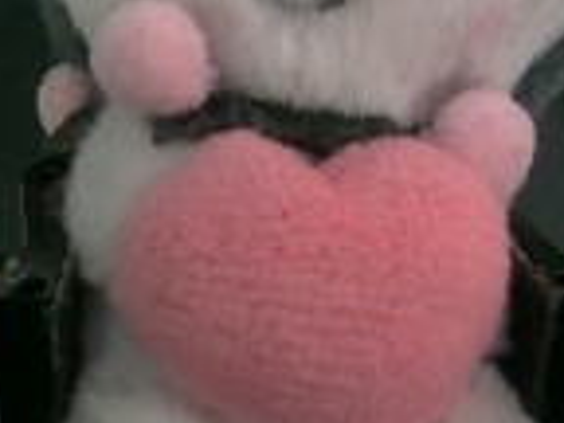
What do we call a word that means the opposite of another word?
It is called an antonym.
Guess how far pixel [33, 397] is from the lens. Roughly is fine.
About 79 millimetres
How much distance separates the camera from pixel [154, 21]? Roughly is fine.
About 70 millimetres
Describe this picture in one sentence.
A close-up shows a fluffy white plush toy with a big pink knitted-looking heart on its front, against a dark background.
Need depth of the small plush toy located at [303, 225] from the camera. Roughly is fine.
About 67 millimetres
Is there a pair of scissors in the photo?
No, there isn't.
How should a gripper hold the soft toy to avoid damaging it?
Squeeze gently around its body.
